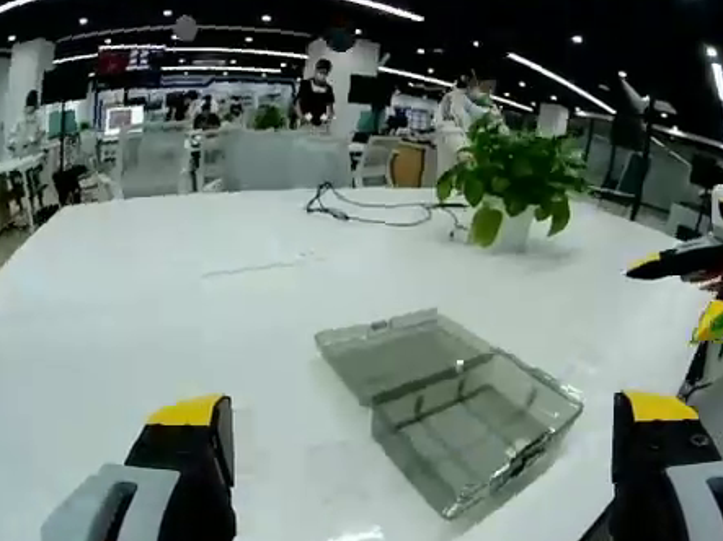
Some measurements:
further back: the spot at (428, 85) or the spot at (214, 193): spot at (428, 85)
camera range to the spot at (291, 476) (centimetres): 21
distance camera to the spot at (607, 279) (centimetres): 42
